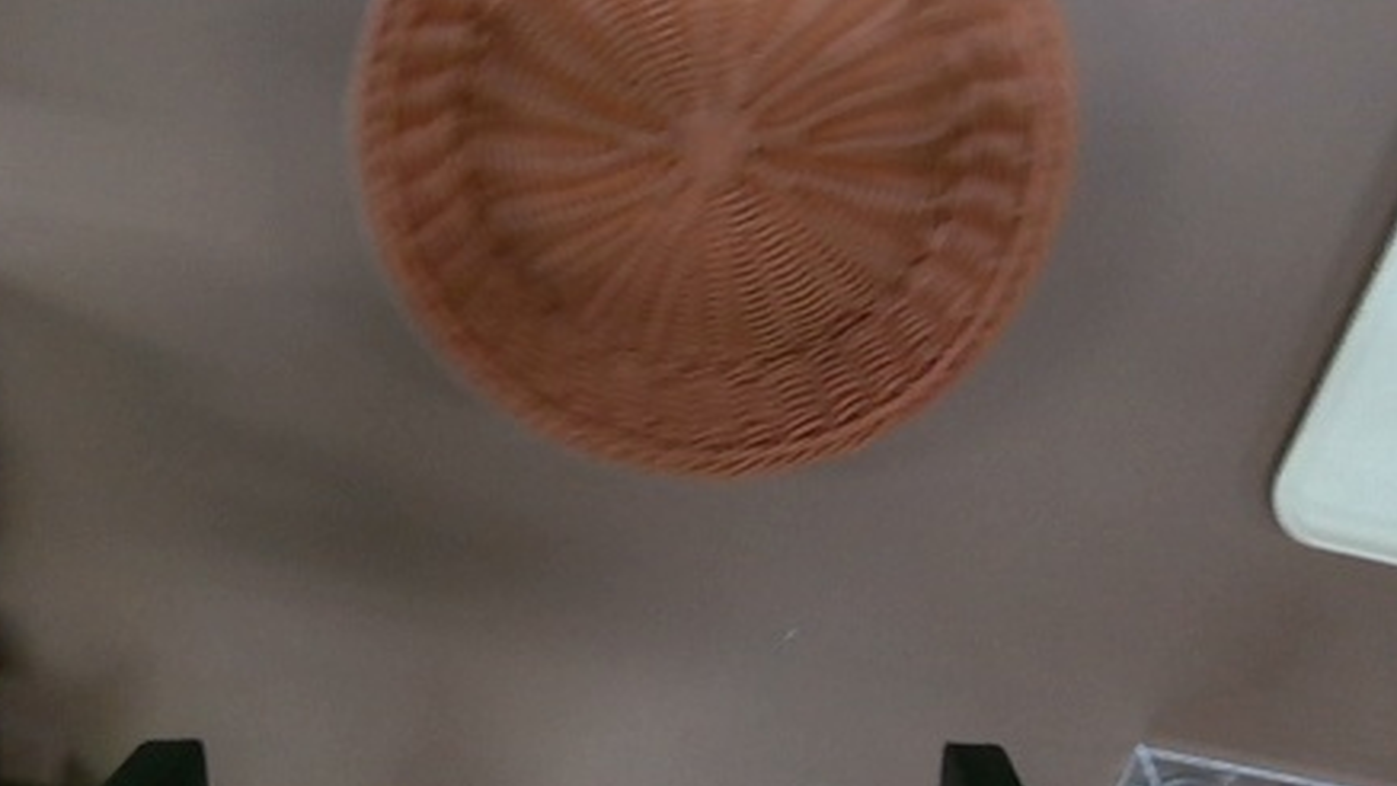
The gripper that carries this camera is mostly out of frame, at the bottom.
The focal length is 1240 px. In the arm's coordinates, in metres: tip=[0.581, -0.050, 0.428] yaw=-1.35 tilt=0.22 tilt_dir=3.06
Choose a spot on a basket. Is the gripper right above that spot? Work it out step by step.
Basket: at (714, 161)
Going straight down, the gripper lands at: (702, 141)
Gap right in the picture ≈ 0.005 m
Gap up in the picture ≈ -0.008 m
Picture right, in the arm's axes = (cos(yaw), sin(yaw)) = (cos(-1.35), sin(-1.35)) = (0.219, -0.976)
Picture up, in the arm's axes = (-sin(yaw), cos(yaw)) = (0.976, 0.219)
Move = gap right · picture right + gap up · picture up = 0.005 · (0.219, -0.976) + (-0.008) · (0.976, 0.219) = (-0.007, -0.007) m
Target = tip + move = (0.581, -0.050) + (-0.007, -0.007) = (0.574, -0.057) m
Length of the move = √((-0.007)² + (-0.007)²) = 0.010 m
Lined up (within 0.02 m)? 0.010 < 0.02, so yes
